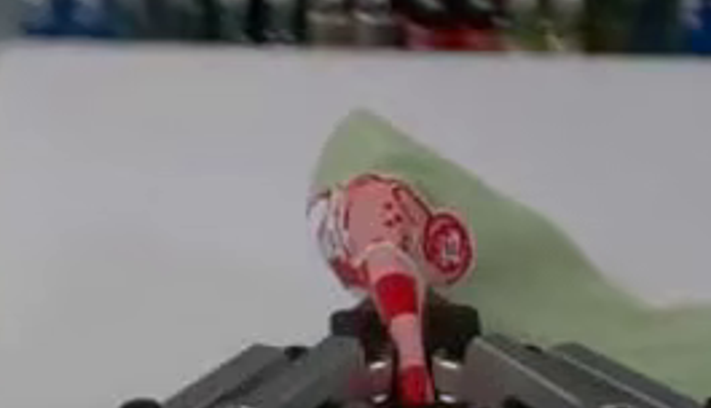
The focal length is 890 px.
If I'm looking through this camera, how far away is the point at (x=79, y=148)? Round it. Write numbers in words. forty-nine centimetres
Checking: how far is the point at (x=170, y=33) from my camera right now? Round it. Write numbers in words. one hundred thirty-two centimetres
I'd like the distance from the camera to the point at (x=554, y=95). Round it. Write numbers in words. fifty-five centimetres
